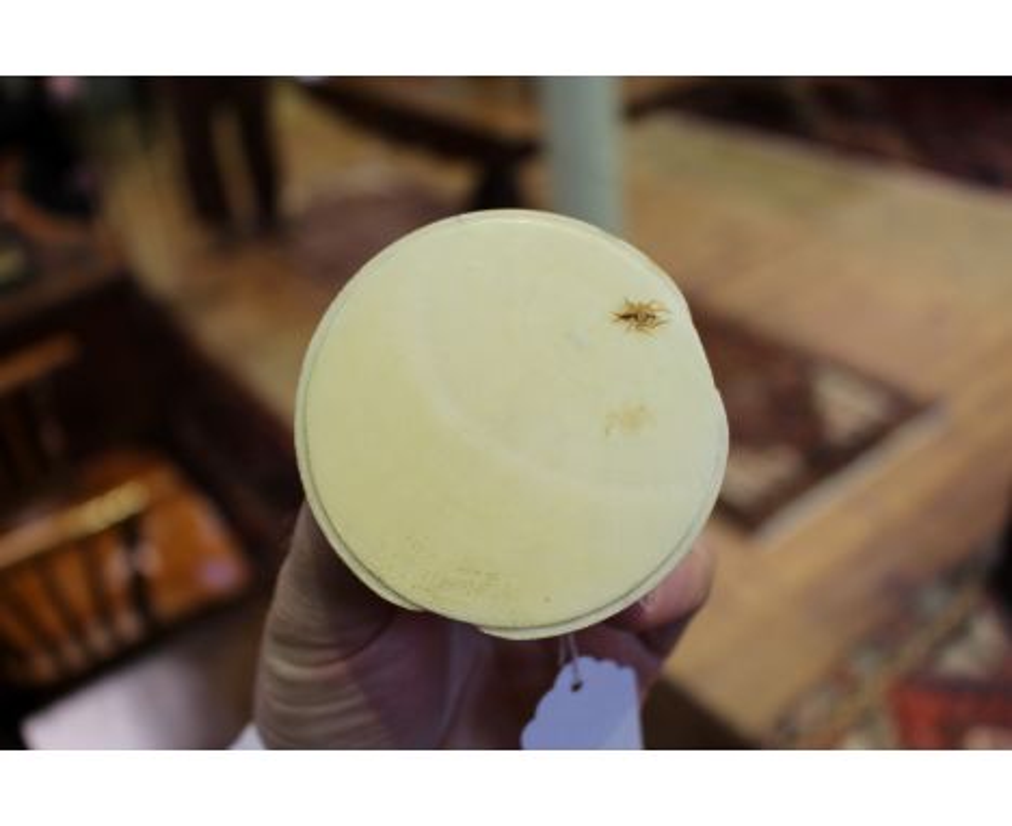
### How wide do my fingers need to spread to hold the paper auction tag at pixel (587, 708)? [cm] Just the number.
2.2

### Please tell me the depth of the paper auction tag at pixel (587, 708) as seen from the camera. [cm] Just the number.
28.4

